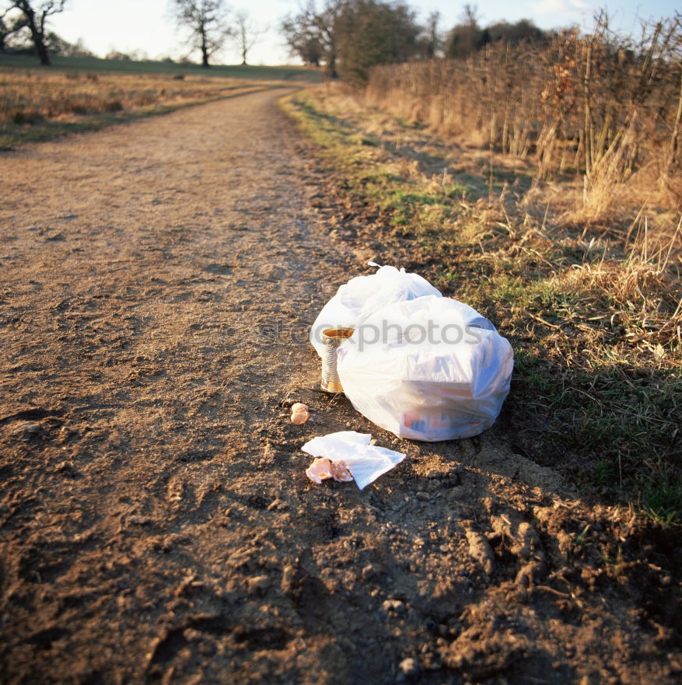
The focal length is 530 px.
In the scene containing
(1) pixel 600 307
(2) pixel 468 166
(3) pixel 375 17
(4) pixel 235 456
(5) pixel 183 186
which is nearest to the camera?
(4) pixel 235 456

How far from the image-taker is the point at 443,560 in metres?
1.75

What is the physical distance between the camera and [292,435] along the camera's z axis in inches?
89.6

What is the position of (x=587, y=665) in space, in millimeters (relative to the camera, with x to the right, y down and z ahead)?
(675, 885, 1443)

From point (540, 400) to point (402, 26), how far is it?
3595 cm

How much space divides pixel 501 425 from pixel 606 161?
5108mm

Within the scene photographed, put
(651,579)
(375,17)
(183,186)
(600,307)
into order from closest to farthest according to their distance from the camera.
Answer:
(651,579) → (600,307) → (183,186) → (375,17)

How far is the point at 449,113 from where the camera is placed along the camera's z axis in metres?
11.6

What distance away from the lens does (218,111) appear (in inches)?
637

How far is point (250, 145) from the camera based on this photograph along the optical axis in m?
9.68

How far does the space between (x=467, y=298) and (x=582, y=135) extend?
551 cm

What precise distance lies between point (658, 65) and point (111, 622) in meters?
7.87

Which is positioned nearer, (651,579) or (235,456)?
(651,579)

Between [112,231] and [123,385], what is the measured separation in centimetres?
256

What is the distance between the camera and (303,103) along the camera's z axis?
67.2 feet

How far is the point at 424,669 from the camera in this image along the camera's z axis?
1.43m

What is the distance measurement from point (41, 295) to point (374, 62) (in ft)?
73.5

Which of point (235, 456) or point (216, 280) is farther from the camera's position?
point (216, 280)

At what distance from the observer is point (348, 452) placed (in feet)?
7.08

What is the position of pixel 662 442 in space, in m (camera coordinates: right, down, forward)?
(1.35, 0.42, 2.20)

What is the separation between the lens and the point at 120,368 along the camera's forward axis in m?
2.61

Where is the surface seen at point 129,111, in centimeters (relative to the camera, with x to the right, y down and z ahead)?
(-555, -607, 1387)
